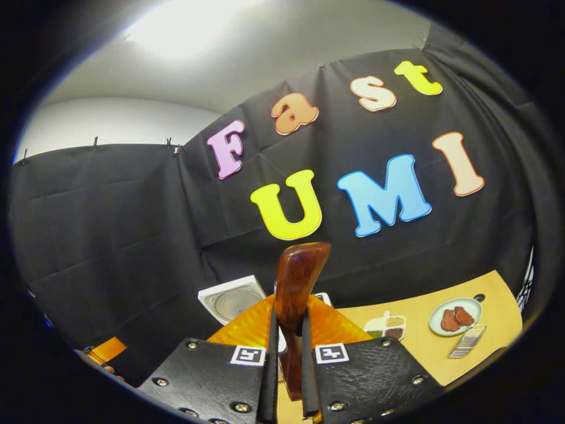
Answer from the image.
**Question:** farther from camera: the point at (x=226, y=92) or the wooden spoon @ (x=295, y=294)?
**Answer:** That would be the point at (x=226, y=92).

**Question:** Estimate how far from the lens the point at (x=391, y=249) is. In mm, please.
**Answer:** The camera is 690mm from the point at (x=391, y=249).

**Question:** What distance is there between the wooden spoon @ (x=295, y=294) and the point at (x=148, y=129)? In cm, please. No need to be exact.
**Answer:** The distance is about 272cm.

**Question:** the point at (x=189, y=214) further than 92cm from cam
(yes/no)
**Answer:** Yes

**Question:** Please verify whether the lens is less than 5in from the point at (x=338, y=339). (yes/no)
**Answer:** Yes

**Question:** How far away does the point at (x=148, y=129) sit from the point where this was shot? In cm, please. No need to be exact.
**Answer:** The point at (x=148, y=129) sits about 176cm away.

